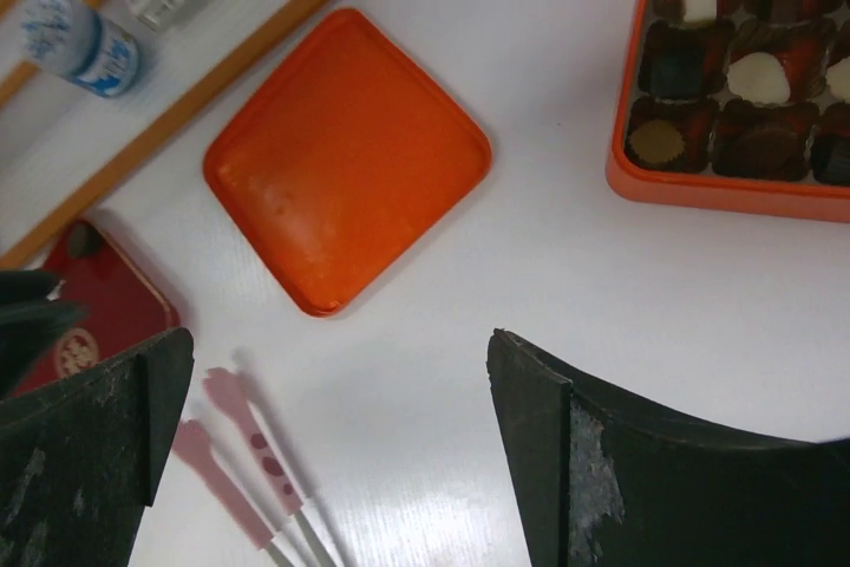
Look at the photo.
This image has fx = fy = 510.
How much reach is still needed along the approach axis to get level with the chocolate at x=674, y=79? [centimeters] 19.1 cm
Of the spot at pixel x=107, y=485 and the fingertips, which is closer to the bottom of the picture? the spot at pixel x=107, y=485
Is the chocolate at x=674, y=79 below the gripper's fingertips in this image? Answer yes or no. no
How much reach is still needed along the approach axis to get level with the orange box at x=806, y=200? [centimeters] 11.4 cm
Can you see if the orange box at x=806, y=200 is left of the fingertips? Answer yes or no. no
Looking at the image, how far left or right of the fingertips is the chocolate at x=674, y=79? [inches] right by 7.2 in
